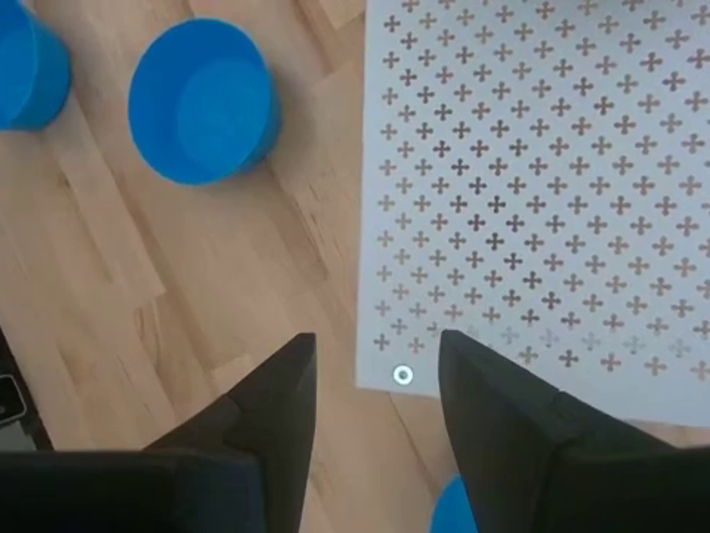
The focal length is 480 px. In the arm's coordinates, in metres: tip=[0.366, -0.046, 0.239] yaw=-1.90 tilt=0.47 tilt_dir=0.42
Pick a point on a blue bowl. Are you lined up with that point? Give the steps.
Blue bowl: pixel (203, 96)
Going straight down, the gripper lands at: (439, 305)
Gap right in the picture ≈ -0.204 m
Gap up in the picture ≈ 0.153 m
Picture right, in the arm's axes = (cos(yaw), sin(yaw)) = (cos(-1.90), sin(-1.90)) = (-0.323, -0.946)
Picture up, in the arm's axes = (-sin(yaw), cos(yaw)) = (0.946, -0.323)
Move = gap right · picture right + gap up · picture up = -0.204 · (-0.323, -0.946) + 0.153 · (0.946, -0.323) = (0.211, 0.144) m
Goal = tip + move = (0.366, -0.046) + (0.211, 0.144) = (0.577, 0.098) m
Length of the move = √(0.211² + 0.144²) = 0.255 m
Lined up (within 0.02 m)? 0.255 ≥ 0.02, so no
